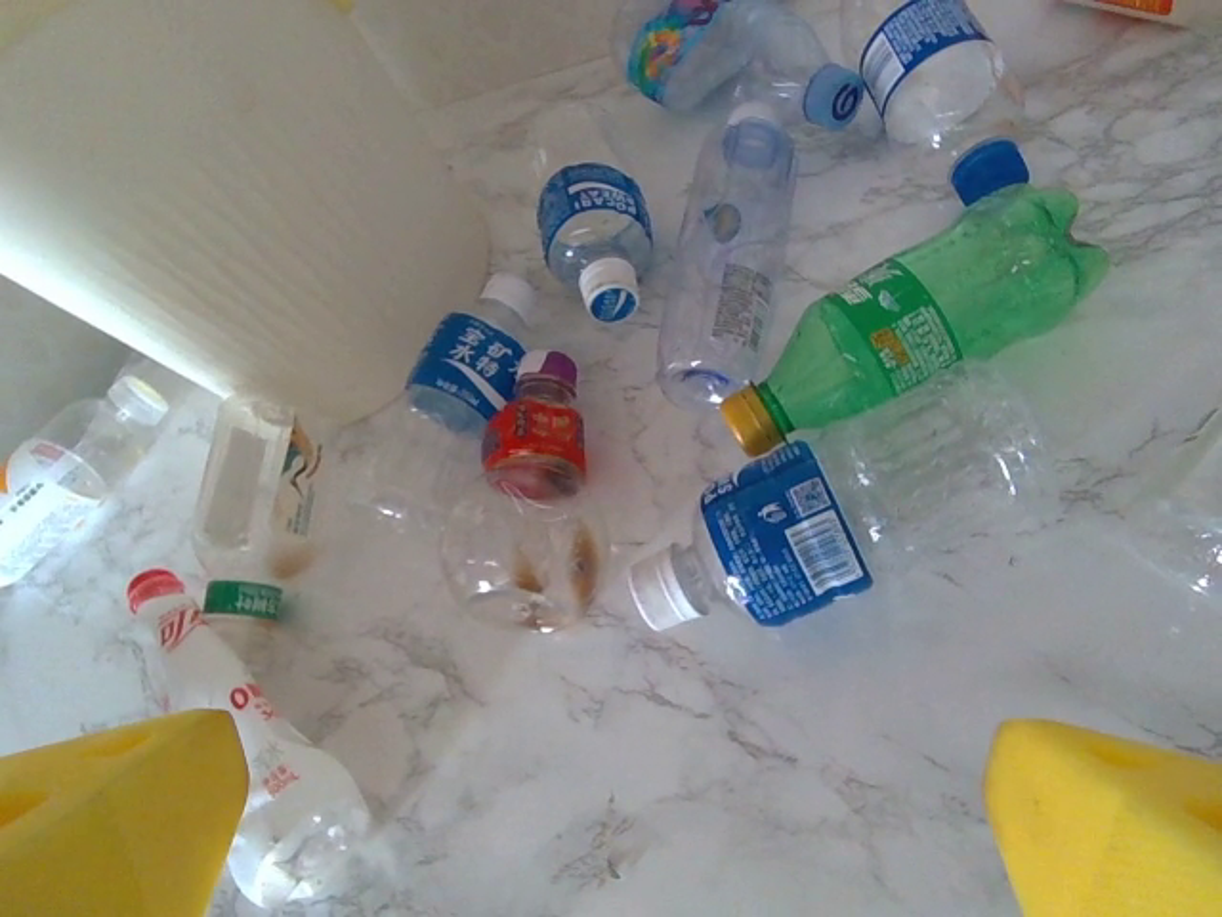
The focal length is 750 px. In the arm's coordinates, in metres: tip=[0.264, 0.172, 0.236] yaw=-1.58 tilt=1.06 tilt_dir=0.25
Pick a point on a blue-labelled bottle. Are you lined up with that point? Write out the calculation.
Blue-labelled bottle: at (774, 539)
Spot straight below the gripper: (883, 878)
Gap right in the image ≈ -0.010 m
Gap up in the image ≈ 0.104 m
Image right, in the arm's axes = (cos(yaw), sin(yaw)) = (cos(-1.58), sin(-1.58)) = (-0.009, -1.000)
Image up, in the arm's axes = (-sin(yaw), cos(yaw)) = (1.000, -0.009)
Move = gap right * image right + gap up * image up = -0.010 * (-0.009, -1.000) + 0.104 * (1.000, -0.009) = (0.104, 0.009) m
New position = tip + move = (0.264, 0.172) + (0.104, 0.009) = (0.368, 0.181) m
Distance to move = sqrt(0.104^2 + 0.009^2) = 0.104 m
Lined up (within 0.02 m)? 0.104 >= 0.02, so no
